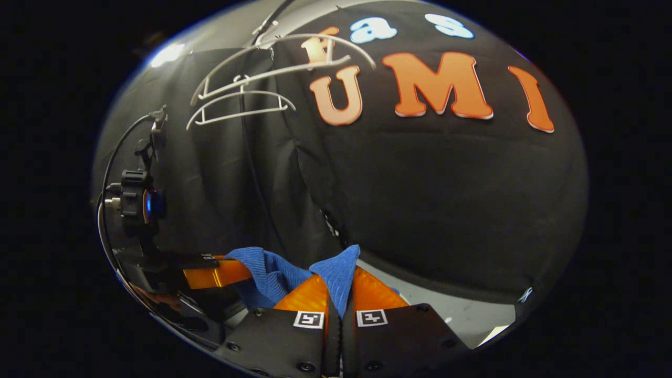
1. Find the depth of the spot at pixel <460, 197>. Answer in a sentence.
The camera is separated from the spot at pixel <460, 197> by 51.3 cm.
2. Give the depth of the spot at pixel <276, 181> relative to the camera. Answer in a sentence.
In camera coordinates, the spot at pixel <276, 181> has a depth of 93.7 cm.
3. Out of the spot at pixel <210, 111> and the spot at pixel <240, 239>, which is closer in? Answer in a sentence.
When the spot at pixel <210, 111> and the spot at pixel <240, 239> are compared by distance to the camera, the closer is the spot at pixel <210, 111>.
4. Tell me the distance from the viewpoint to the spot at pixel <412, 252>. Answer in a sentence.
Seen from the camera, the spot at pixel <412, 252> lies at a depth of 73.2 cm.
5. Depth estimate for the spot at pixel <329, 151>, please. Answer in a sentence.
Seen from the camera, the spot at pixel <329, 151> lies at a depth of 89.2 cm.
